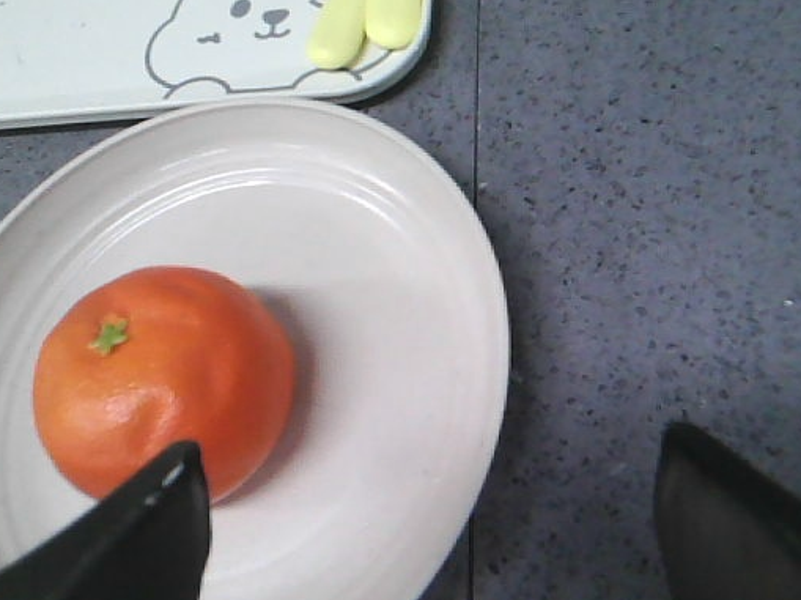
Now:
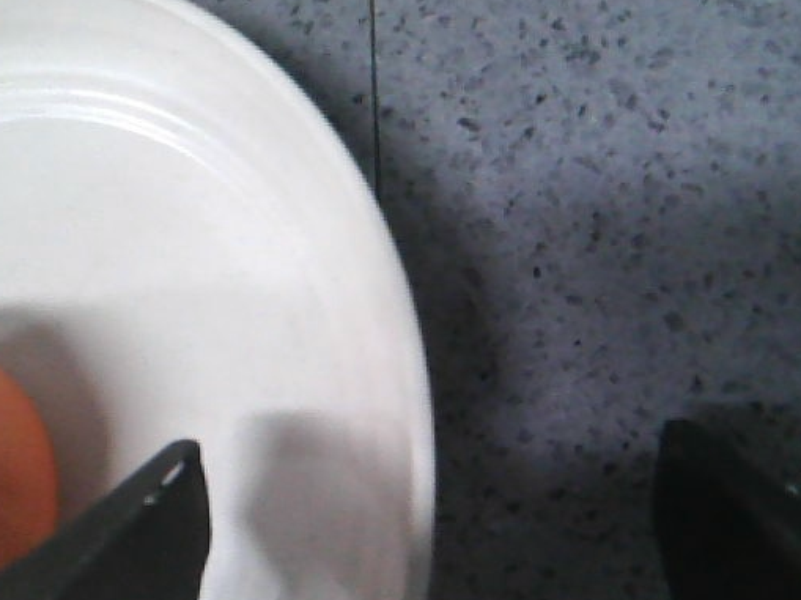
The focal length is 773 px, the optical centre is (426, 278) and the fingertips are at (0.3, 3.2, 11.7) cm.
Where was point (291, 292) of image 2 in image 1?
[425, 284]
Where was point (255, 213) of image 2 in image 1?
[406, 240]
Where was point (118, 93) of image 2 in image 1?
[330, 172]
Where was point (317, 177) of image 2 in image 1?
[451, 217]
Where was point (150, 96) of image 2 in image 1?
[349, 175]
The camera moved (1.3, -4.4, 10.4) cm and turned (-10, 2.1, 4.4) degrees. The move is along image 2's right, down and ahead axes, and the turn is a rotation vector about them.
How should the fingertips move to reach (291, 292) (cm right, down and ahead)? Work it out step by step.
Same point in image 1: (425, 284)
Lens distortion: small
Without the rotation = (425, 284) rotated by (10, -2.1, -4.4) degrees = (392, 149)
Shift in y = 149 - 292 = -143 px
Pixels from centre = 149 - 278 = -129 px
Depth = (focal length * move down - pixels from centre * move ahead) / shift = (773 * (-4.4) - (-129) * 10.4) / (-143) = (-3401.2 - (-1341.6)) / (-143) = -2059.6 / (-143) = 14.4 cm
Right of the camera = (x - centre x) * depth / focal length = (291 - 426) * 14.4 / 773 = -2.5 cm
Down from the camera = (y - centre y) * depth / focal length = (292 - 278) * 14.4 / 773 = 0.3 cm
Offset = (right, down, depth) - fingertips = (-2.5, 0.3, 14.4) - (0.3, 3.2, 11.7) = (-2.8, -2.9, 2.7) cm
Would closing now pinch that exact spot? no
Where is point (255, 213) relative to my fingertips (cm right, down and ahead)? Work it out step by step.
Same point in image 1: (406, 240)
Lens distortion: small
Without the rotation = (406, 240) rotated by (10, -2.1, -4.4) degrees = (369, 105)
Shift in x = 369 - 255 = 114 px
Pixels from centre = 369 - 426 = -57 px
Depth = (focal length * move right - pixels from centre * move ahead) / shift = (773 * 1.3 - (-57) * 10.4) / 114 = (1004.9 - (-592.8)) / 114 = 1597.7 / 114 = 14.0 cm
Right of the camera = (x - centre x) * depth / focal length = (255 - 426) * 14.0 / 773 = -3.1 cm
Down from the camera = (y - centre y) * depth / focal length = (213 - 278) * 14.0 / 773 = -1.2 cm
Offset = (right, down, depth) - fingertips = (-3.1, -1.2, 14.0) - (0.3, 3.2, 11.7) = (-3.4, -4.4, 2.3) cm
Would closing now pinch that exact spot? no
